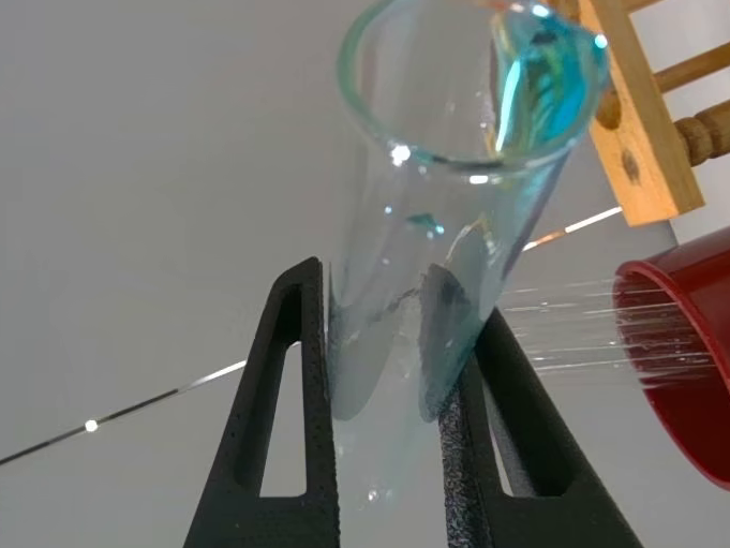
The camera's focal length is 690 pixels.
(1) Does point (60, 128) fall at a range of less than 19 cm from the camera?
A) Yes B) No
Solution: B
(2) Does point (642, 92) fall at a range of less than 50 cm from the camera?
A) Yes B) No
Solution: A
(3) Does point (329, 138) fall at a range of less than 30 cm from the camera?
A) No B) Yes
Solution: A
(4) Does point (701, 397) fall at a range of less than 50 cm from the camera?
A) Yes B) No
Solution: A
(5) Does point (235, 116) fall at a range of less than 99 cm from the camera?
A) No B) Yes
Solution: B
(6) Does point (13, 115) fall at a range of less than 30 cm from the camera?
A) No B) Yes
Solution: A
